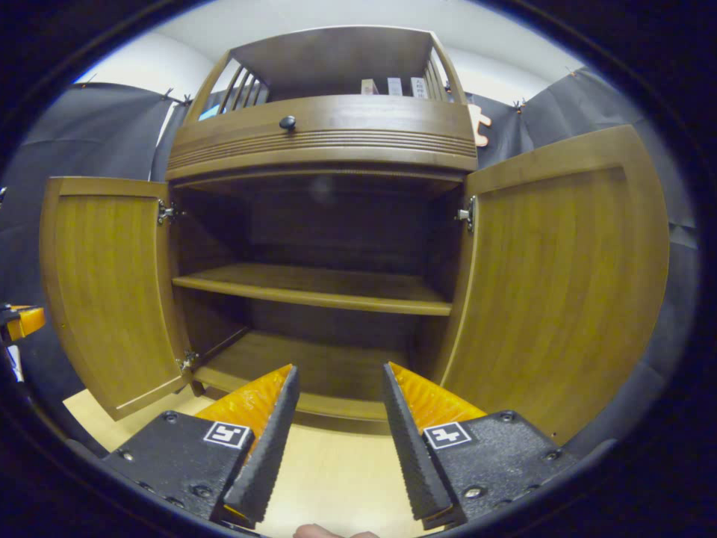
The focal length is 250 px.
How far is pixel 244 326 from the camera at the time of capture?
0.540 m

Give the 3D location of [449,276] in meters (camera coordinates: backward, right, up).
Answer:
(-0.311, 0.124, -0.012)

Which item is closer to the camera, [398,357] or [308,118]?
[308,118]

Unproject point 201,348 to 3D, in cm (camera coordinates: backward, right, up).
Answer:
(-36.9, -30.4, -17.6)

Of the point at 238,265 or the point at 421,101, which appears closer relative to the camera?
the point at 421,101

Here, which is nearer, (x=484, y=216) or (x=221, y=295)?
(x=484, y=216)

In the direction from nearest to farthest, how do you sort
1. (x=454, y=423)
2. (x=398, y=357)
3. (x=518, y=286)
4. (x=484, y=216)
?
(x=454, y=423) → (x=518, y=286) → (x=484, y=216) → (x=398, y=357)

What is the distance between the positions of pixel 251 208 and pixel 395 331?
0.463 m

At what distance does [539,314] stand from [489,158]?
2.725ft

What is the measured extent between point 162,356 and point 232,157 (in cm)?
35.4

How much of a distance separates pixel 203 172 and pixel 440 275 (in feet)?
1.255

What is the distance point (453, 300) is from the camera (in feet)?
0.920

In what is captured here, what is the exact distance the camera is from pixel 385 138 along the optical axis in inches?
9.23

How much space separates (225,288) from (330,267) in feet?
0.806

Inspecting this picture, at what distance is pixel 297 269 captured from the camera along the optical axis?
0.460 m

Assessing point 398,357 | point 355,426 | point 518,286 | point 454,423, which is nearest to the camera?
point 454,423

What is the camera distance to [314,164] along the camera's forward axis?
24.2 cm

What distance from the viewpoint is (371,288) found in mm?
359

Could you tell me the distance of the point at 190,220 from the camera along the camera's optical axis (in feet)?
1.020

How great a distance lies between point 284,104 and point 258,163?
10.5cm

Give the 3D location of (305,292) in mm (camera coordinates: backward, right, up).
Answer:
(-308, -70, -35)

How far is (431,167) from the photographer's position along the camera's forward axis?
24.0 centimetres

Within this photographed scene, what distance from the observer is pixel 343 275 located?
0.436 metres
